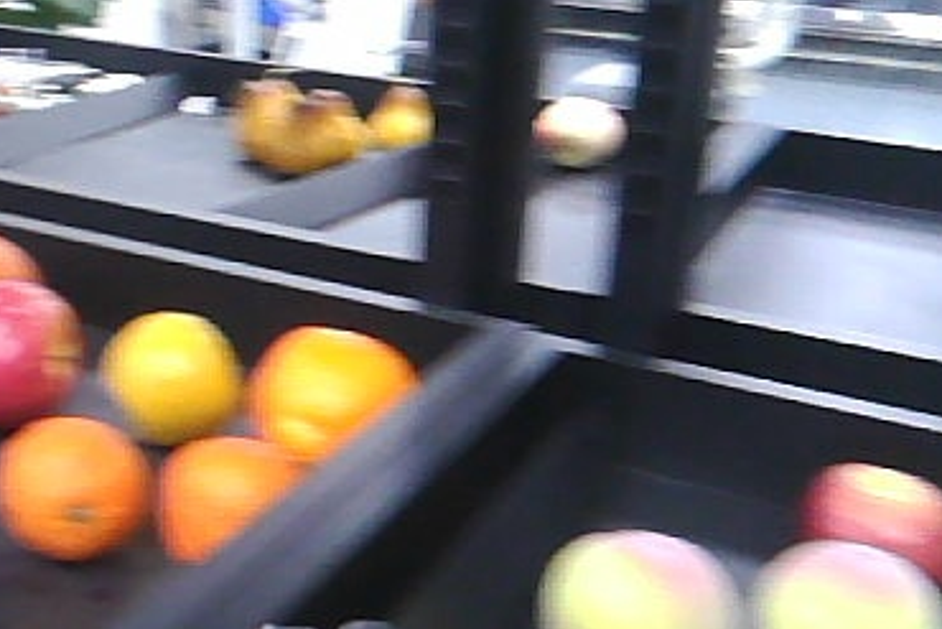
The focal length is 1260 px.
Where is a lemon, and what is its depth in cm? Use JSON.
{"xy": [169, 367], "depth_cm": 75.3}
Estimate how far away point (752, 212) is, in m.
1.353
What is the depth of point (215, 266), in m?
0.927
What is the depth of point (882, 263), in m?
1.204
